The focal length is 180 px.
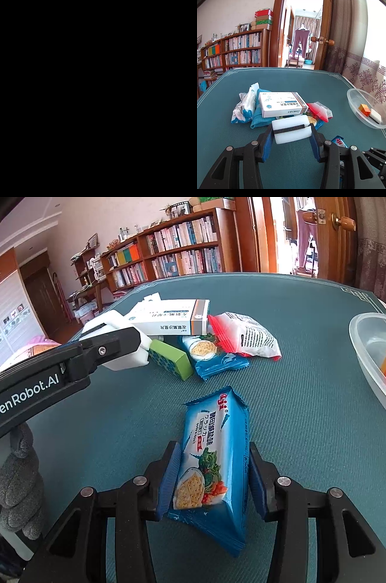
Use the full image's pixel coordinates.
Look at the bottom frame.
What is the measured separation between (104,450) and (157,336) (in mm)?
137

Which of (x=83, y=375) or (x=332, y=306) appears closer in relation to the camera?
(x=83, y=375)

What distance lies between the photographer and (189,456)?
0.351 feet

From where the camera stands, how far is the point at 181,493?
0.301ft

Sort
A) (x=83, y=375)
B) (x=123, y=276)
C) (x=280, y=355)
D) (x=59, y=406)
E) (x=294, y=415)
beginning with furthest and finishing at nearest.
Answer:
(x=123, y=276)
(x=59, y=406)
(x=280, y=355)
(x=294, y=415)
(x=83, y=375)

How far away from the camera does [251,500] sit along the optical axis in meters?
0.096

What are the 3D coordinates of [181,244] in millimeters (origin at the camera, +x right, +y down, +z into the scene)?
(-127, -1150, 1110)

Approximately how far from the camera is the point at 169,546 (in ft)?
0.287

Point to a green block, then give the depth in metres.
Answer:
[170,359], 0.175 metres

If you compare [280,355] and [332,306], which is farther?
[332,306]

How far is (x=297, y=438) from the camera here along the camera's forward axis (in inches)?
4.61

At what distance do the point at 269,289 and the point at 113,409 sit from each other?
1.177ft

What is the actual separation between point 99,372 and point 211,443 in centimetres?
21.9

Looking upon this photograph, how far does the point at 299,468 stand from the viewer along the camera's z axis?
0.335 feet

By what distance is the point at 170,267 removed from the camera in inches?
51.95

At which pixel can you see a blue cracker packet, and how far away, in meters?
(213, 464), 0.090 meters

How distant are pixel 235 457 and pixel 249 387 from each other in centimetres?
8.6

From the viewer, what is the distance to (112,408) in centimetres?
18.8

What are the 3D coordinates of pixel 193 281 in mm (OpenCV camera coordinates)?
(-5, -301, 445)
